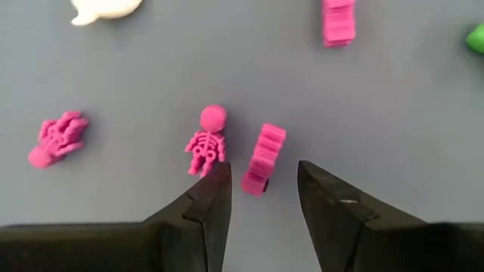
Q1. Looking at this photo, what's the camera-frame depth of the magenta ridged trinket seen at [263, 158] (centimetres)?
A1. 10.7 centimetres.

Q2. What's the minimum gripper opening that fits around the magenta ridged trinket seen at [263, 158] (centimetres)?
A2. 1.0 centimetres.

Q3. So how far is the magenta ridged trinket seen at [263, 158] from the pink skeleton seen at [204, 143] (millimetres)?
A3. 28 millimetres.

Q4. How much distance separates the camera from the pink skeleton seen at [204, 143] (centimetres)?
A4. 11.5 centimetres.

